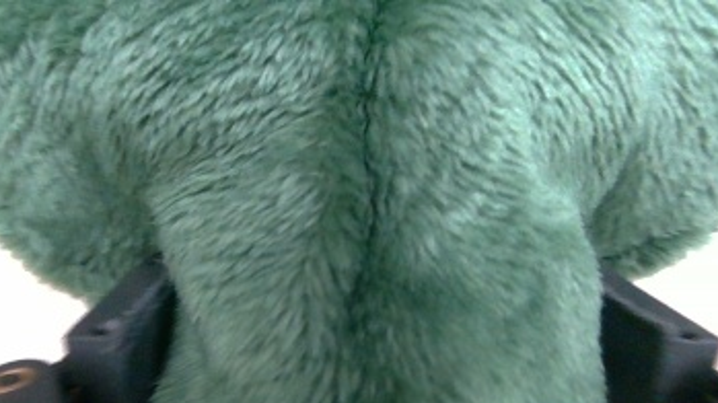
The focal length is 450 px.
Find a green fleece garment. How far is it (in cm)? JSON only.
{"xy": [387, 165], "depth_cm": 6.7}
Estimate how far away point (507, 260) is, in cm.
6.5
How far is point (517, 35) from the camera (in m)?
0.07
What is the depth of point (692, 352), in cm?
6.6
